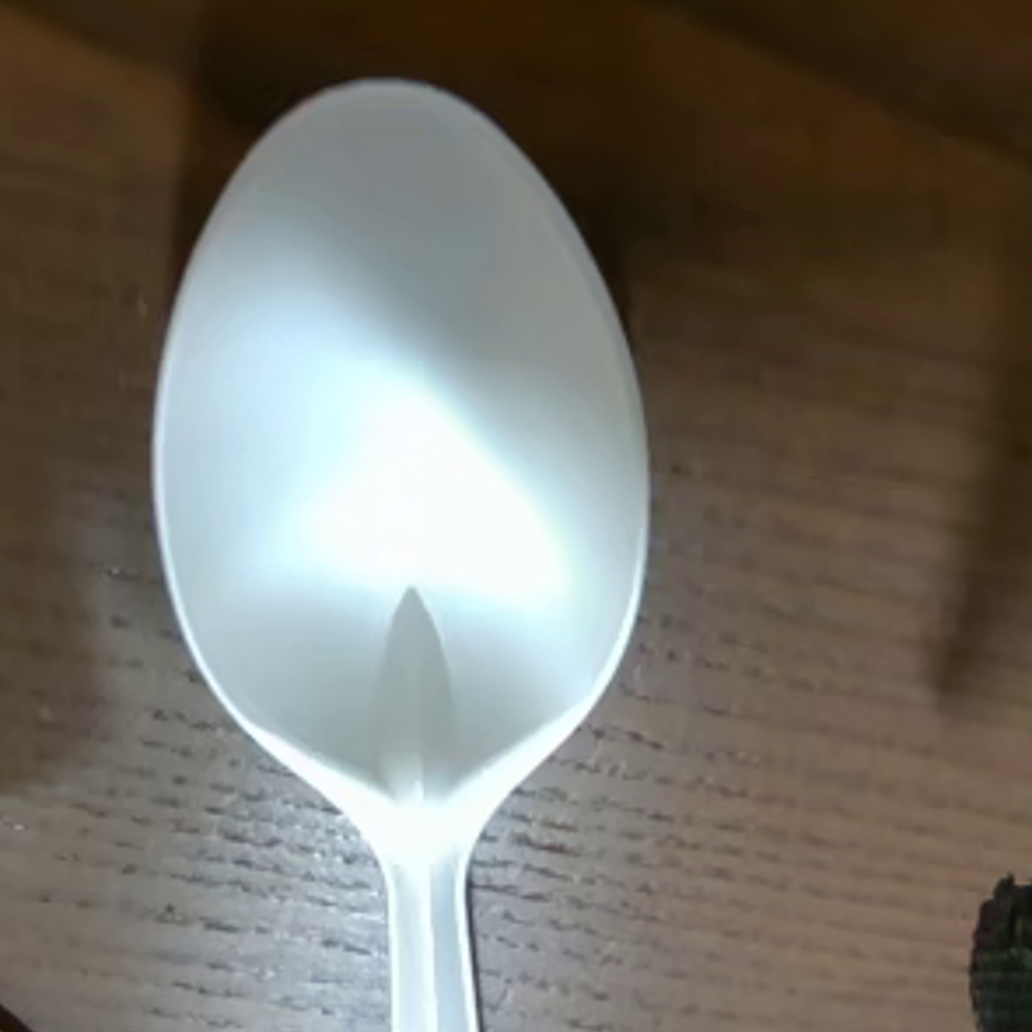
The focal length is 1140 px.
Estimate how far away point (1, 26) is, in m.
0.080
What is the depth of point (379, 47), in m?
0.081
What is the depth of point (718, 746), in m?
0.111
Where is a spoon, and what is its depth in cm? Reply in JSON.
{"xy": [397, 435], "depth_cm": 8.2}
